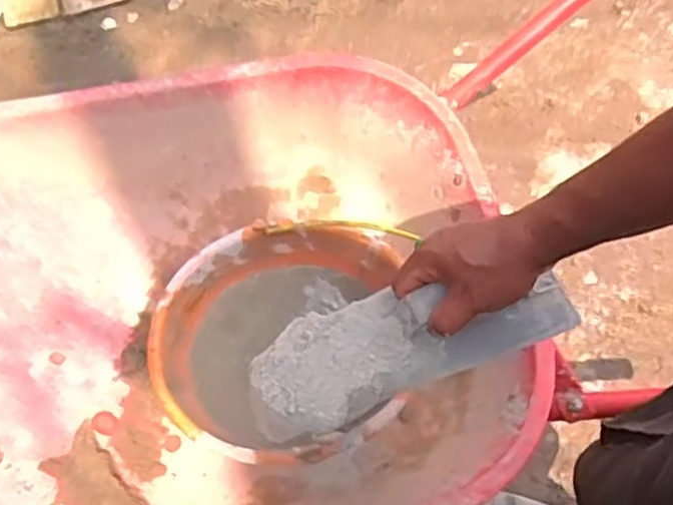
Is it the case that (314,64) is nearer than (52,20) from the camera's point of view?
Yes

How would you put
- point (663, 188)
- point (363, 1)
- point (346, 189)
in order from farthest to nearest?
point (363, 1) > point (346, 189) > point (663, 188)

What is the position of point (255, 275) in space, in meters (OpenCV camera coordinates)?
(-0.099, 0.028, 0.860)

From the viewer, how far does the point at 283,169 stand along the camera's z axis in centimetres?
105.0

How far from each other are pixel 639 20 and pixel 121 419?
4.433ft

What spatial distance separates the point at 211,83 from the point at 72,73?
2.478ft

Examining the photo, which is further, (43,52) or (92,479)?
(43,52)

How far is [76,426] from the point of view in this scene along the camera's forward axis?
0.891 meters

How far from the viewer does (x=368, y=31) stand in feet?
5.178

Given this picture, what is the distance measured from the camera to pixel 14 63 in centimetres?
154.7

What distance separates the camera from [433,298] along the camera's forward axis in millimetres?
571

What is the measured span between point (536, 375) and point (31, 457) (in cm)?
60.7

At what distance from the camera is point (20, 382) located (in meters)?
0.875

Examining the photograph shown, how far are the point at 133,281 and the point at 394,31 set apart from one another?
2.858 feet

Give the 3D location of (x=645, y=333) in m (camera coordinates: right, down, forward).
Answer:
(0.557, 0.146, 1.316)

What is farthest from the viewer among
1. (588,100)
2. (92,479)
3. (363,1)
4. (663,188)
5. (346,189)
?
(363,1)

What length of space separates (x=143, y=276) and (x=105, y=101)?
10.37 inches

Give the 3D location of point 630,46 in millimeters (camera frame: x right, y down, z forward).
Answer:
(622, -437, 1543)

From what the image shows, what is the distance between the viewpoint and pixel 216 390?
803mm

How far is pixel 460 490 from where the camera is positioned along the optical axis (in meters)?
0.766

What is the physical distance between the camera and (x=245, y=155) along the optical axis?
1.022 meters

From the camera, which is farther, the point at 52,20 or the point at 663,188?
the point at 52,20

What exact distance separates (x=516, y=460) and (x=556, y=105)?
93.0 centimetres
